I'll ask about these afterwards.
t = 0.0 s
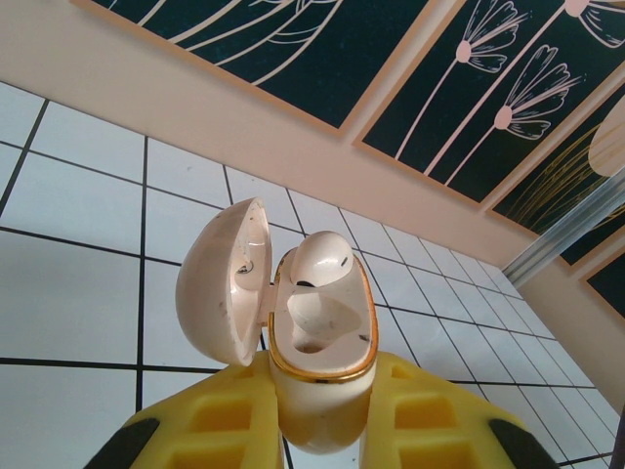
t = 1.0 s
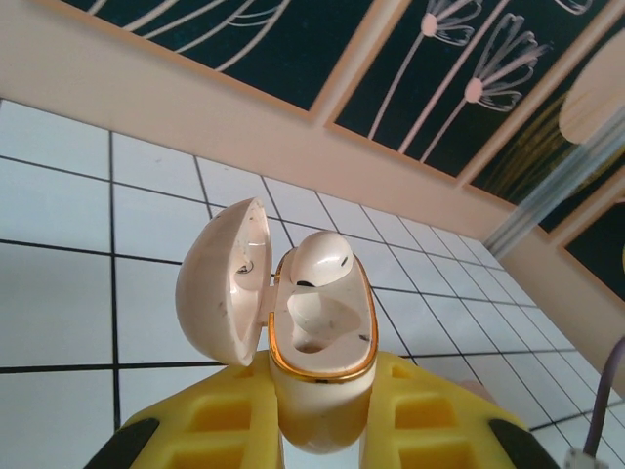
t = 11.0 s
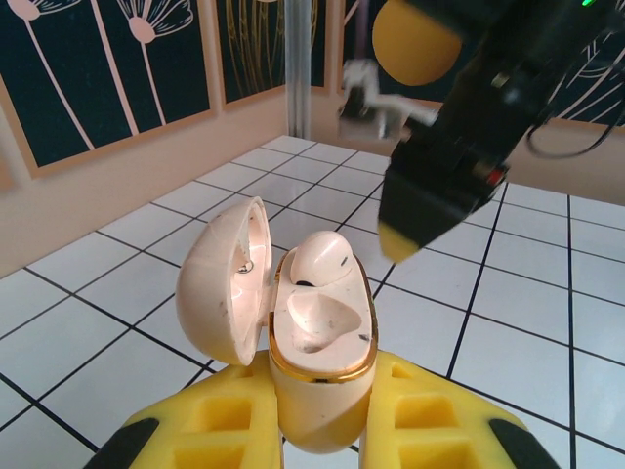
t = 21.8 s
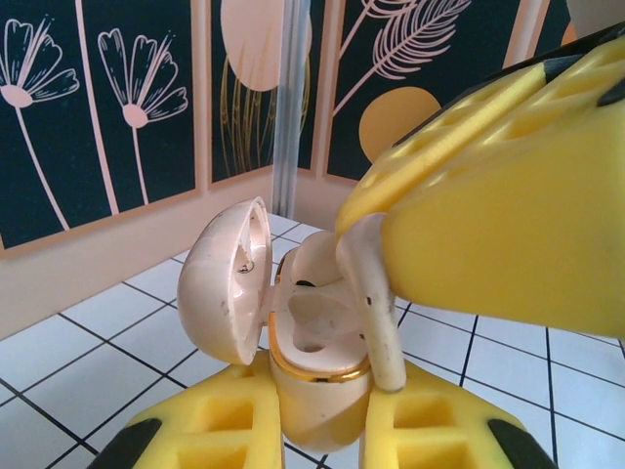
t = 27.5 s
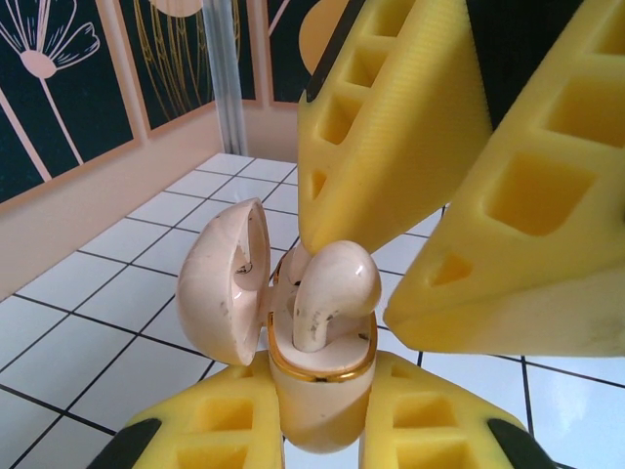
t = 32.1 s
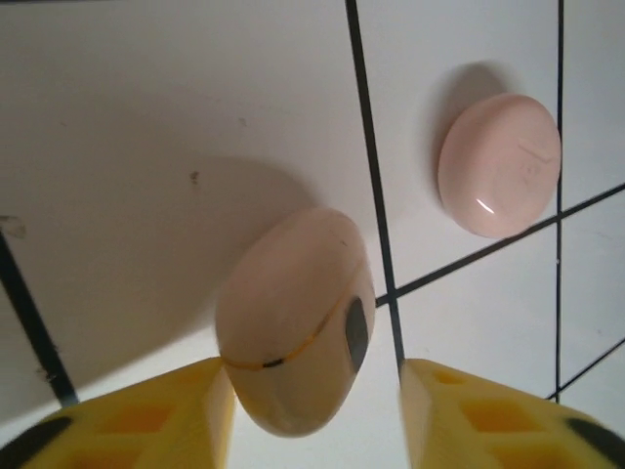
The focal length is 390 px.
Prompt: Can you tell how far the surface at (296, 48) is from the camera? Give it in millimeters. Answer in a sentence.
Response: It's about 104 mm away.

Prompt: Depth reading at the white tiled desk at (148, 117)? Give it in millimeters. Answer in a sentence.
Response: Its depth is about 90 mm.

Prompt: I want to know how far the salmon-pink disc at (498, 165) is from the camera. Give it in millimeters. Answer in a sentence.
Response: The camera is 121 mm from the salmon-pink disc at (498, 165).

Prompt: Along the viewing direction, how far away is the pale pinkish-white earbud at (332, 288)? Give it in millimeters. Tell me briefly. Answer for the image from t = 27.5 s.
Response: Depth: 69 mm.

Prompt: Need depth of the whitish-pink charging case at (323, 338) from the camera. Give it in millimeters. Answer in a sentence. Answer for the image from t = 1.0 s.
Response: The camera is 81 mm from the whitish-pink charging case at (323, 338).

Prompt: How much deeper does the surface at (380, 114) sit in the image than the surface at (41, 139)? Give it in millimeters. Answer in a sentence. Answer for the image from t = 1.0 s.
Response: It's 195 mm farther away.

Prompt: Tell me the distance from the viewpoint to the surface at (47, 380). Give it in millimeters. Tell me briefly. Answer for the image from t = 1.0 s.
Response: Close to 219 mm.

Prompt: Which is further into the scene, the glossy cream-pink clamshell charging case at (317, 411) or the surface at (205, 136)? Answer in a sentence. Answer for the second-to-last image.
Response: That would be the surface at (205, 136).

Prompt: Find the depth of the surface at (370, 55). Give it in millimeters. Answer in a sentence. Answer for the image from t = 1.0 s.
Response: The surface at (370, 55) sits about 491 mm away.

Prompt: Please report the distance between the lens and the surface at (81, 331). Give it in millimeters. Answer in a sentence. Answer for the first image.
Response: I'd estimate 246 mm.

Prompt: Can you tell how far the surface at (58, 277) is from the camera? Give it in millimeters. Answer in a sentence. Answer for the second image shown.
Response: The depth is 270 mm.

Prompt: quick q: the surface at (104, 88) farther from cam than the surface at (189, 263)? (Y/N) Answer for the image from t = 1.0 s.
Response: Y

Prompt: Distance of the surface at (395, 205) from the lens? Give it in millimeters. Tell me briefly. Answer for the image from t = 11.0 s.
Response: Somewhere near 262 mm.

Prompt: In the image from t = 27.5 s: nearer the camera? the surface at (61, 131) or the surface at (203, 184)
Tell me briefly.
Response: The surface at (61, 131), it seems.

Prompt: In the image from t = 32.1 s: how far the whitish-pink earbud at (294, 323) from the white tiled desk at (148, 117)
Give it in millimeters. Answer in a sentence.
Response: I get 59 mm.

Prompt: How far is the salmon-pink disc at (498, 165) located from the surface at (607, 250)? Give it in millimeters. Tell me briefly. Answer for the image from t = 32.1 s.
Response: 133 mm

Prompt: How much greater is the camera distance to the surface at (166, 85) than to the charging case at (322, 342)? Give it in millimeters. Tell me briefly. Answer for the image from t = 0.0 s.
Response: Just about 343 mm.

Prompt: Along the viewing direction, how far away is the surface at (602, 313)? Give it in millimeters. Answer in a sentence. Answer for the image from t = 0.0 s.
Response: That's 767 mm.

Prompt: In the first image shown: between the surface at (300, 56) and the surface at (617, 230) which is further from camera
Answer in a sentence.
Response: The farther one is the surface at (617, 230).

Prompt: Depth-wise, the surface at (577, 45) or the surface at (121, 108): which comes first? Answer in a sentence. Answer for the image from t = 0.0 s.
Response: The surface at (121, 108) is the nearer one.

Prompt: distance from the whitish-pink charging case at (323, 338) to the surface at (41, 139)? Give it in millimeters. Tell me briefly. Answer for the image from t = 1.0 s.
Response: Around 402 mm, point to point.

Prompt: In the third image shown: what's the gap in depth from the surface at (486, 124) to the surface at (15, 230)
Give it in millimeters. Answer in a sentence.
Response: I'd say 220 mm.

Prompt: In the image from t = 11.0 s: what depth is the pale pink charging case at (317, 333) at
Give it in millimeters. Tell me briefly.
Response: Close to 81 mm.

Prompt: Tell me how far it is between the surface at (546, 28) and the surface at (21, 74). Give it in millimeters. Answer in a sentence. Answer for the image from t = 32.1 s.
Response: I'd say 173 mm.

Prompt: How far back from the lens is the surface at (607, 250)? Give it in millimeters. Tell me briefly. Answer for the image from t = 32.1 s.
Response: Somewhere near 204 mm.

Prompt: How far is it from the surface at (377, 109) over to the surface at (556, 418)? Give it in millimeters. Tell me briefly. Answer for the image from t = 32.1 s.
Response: Around 92 mm.

